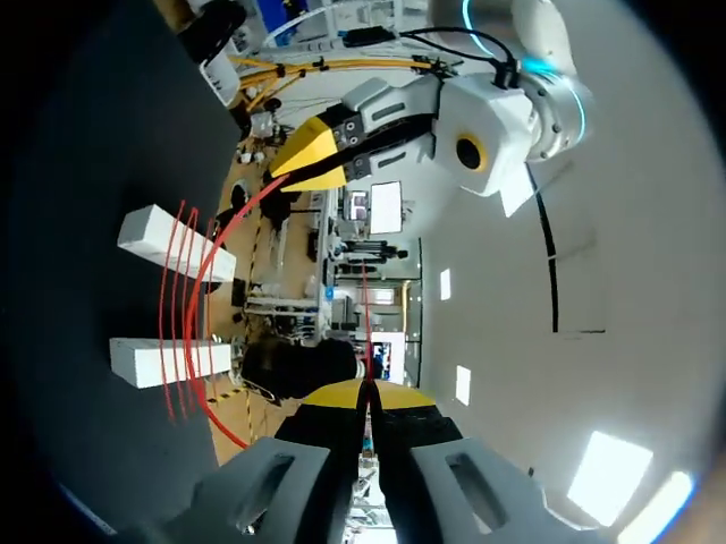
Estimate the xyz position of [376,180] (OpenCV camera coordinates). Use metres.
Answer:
(0.114, -1.606, 3.740)

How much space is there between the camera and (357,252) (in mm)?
4179

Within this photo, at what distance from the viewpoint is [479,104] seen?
10.5 cm

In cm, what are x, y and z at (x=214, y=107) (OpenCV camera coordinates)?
(-43.1, -47.7, 43.3)

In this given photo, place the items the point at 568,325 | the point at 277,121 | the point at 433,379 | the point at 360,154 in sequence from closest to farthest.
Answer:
the point at 360,154, the point at 568,325, the point at 277,121, the point at 433,379

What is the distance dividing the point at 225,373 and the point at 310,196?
10.421ft

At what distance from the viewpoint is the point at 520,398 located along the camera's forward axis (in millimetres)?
1779

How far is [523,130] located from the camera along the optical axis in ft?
0.36

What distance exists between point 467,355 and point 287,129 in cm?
402.0

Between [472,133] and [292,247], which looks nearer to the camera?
[472,133]

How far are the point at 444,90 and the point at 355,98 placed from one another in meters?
0.06

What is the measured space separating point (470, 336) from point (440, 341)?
5.163 ft

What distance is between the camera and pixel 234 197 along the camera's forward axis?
5.764 ft

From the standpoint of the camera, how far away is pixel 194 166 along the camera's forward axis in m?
0.43

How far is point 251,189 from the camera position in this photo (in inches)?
78.52

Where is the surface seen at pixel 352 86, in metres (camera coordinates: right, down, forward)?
(-0.171, -1.928, 1.842)

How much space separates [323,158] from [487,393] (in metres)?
3.20

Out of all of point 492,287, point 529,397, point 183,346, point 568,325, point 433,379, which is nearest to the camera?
point 183,346

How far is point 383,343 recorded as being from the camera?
89.71 inches

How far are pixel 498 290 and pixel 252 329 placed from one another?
107.40 inches

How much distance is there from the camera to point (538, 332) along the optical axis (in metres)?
1.69

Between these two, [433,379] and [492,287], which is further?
[433,379]

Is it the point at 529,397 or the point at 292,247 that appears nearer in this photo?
the point at 529,397
